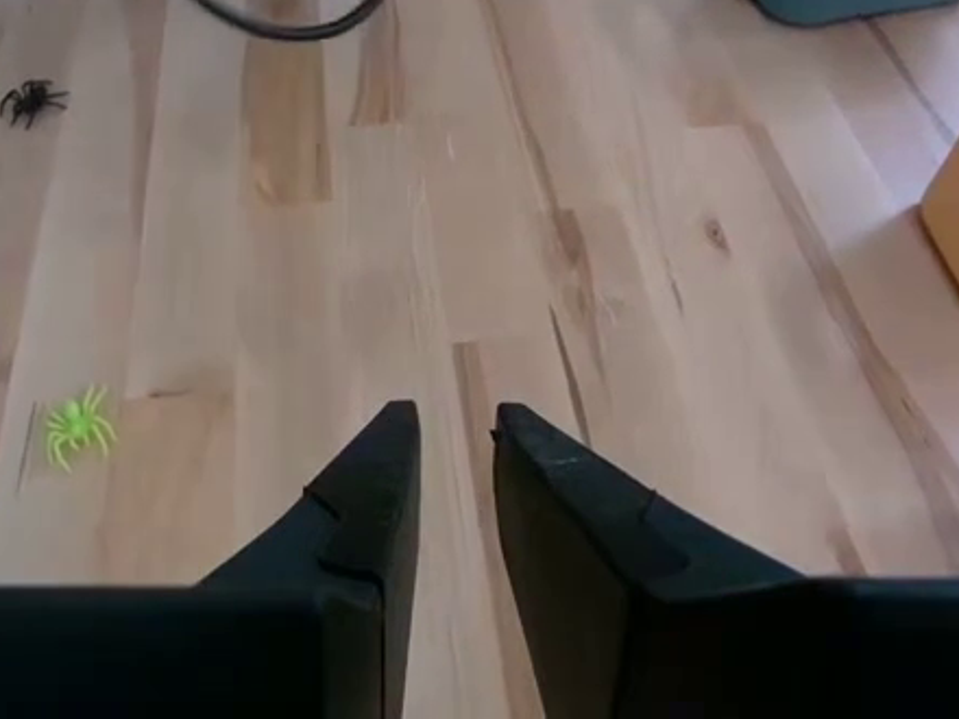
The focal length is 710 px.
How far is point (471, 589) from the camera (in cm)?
24.0
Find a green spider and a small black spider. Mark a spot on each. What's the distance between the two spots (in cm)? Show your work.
Green spider: at (81, 425), depth ~ 27.0 cm
Small black spider: at (27, 99), depth ~ 36.3 cm
Difference in the image plane ~ 17.0 cm
Depth difference = 36.3 - 27.0 = 9.3 cm
Straight-line distance = sqrt(difference in the image plane**2 + depth difference**2) = sqrt(17.0**2 + 9.3**2) = 19.4 cm
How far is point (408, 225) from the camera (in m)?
0.32
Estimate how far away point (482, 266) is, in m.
0.31
